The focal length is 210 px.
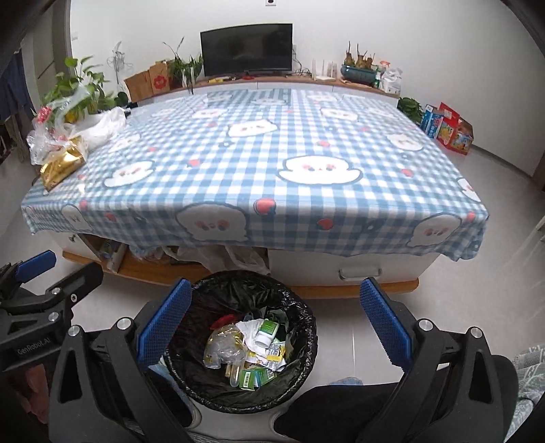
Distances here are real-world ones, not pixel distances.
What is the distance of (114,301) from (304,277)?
2.346 ft

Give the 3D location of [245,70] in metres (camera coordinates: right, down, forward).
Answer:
(-0.267, -1.229, 1.365)

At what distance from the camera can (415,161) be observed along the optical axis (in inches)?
13.16

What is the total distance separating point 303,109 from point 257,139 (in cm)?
21.4

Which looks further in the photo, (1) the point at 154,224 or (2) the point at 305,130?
(2) the point at 305,130

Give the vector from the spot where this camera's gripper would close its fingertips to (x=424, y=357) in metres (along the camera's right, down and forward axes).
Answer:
(0.047, 0.008, -0.083)

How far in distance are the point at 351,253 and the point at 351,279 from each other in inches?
5.38

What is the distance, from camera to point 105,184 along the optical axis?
0.292 m

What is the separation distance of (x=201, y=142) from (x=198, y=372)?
46.3 cm

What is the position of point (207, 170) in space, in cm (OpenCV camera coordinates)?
(-10.7, -7.9, 30.0)

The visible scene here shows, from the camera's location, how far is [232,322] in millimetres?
485

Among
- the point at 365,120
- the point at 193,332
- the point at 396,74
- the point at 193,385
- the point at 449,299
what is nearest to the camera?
the point at 193,385

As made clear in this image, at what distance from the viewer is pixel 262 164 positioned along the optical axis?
0.308 meters

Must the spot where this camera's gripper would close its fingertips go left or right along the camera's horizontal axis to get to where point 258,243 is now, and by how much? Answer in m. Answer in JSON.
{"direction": "left", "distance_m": 0.029}

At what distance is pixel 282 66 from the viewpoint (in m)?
1.341

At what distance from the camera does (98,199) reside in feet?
0.860

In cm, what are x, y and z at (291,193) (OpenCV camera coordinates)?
(1.6, -3.6, 26.3)

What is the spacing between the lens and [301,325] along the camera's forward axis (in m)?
0.343

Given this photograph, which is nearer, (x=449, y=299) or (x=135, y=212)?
(x=135, y=212)

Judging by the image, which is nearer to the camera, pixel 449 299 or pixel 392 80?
pixel 449 299

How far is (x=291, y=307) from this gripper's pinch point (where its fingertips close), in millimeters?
262

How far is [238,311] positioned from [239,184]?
1.165ft

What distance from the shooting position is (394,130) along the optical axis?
43.5 cm

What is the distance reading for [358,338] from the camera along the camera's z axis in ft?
1.769

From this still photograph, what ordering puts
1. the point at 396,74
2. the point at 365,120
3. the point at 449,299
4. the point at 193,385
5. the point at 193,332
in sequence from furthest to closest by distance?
the point at 396,74 > the point at 449,299 > the point at 365,120 > the point at 193,332 > the point at 193,385

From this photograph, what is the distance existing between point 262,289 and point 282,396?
0.221 metres

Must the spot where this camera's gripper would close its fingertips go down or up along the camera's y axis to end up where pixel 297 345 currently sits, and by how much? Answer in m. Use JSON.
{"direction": "down", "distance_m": 0.198}
